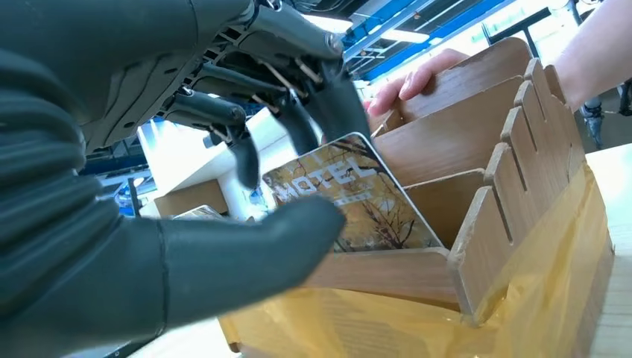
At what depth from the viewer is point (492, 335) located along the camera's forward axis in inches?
3.18

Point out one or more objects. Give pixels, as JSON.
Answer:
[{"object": "room key card", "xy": [350, 197]}]
